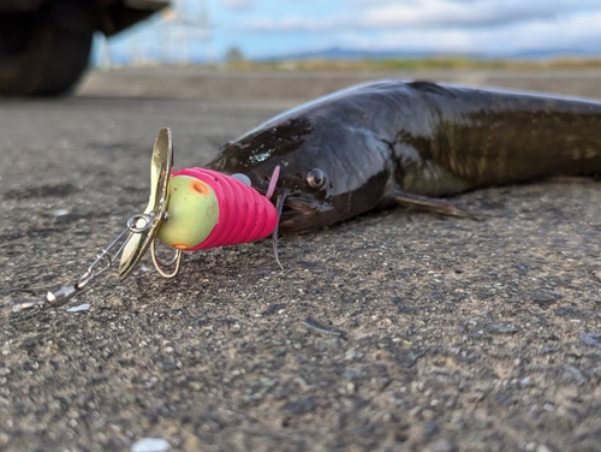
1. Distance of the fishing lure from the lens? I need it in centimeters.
28.8
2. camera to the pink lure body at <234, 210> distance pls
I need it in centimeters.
30.2
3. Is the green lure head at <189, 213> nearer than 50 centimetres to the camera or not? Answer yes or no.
yes
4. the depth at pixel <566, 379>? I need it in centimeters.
24.7
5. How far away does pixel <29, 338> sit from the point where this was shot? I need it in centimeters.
27.1
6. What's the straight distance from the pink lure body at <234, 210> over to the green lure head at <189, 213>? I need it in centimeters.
2.1
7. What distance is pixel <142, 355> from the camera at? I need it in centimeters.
26.2
